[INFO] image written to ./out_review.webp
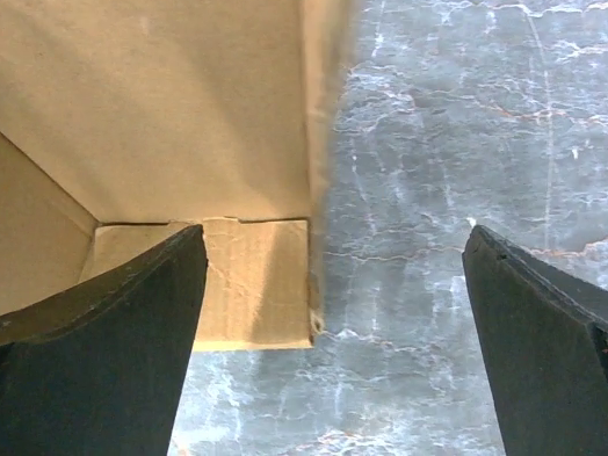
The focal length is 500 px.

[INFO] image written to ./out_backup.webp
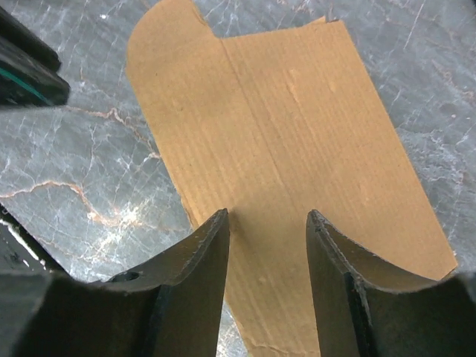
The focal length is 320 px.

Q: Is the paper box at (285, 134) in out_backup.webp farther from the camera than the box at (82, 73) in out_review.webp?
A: Yes
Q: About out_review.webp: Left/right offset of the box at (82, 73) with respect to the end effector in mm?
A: Left by 61 millimeters
